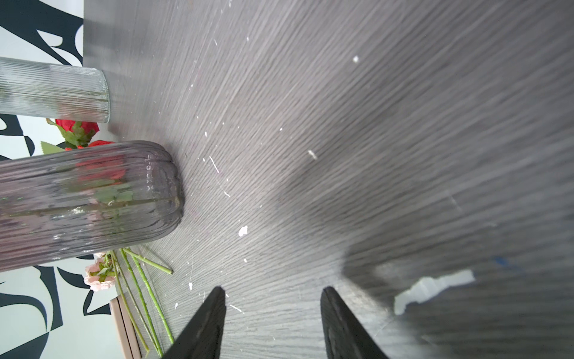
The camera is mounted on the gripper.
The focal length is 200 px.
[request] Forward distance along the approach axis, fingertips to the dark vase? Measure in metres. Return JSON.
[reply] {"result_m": 0.082}
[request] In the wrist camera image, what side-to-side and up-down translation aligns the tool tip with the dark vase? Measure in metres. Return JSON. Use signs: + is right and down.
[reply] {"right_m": -0.147, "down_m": -0.001}
